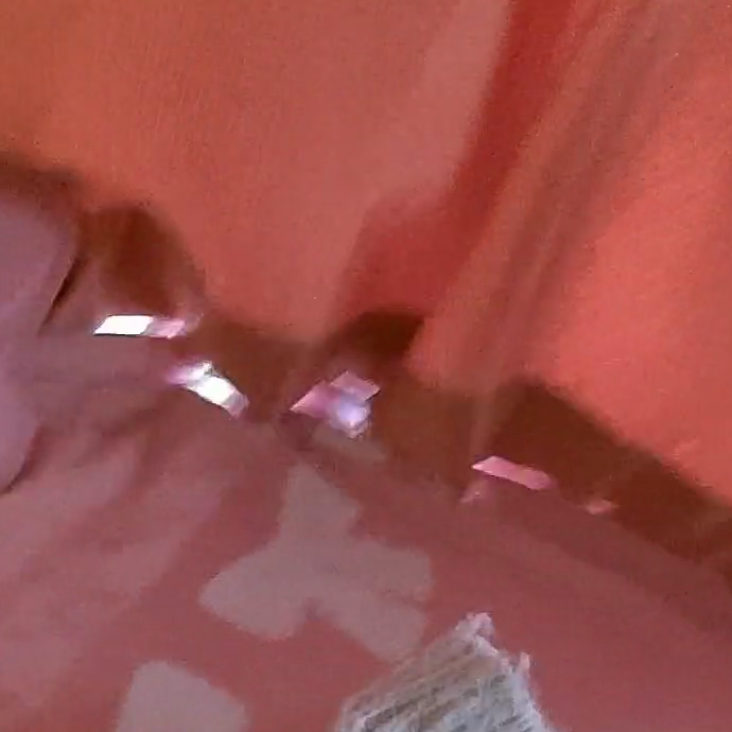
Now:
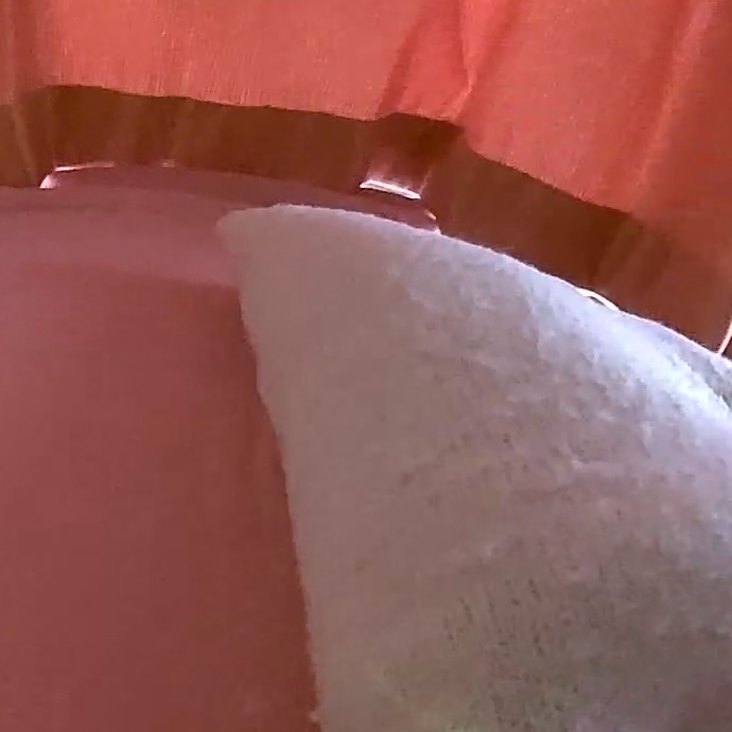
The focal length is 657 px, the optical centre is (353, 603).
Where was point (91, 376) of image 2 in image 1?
out of view
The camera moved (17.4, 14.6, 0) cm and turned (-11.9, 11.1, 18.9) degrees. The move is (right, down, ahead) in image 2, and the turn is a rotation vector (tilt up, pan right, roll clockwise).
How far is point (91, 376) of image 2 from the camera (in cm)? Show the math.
In image 1: out of view, so can't triangulate
Estimated depth ≈ 23.2 cm
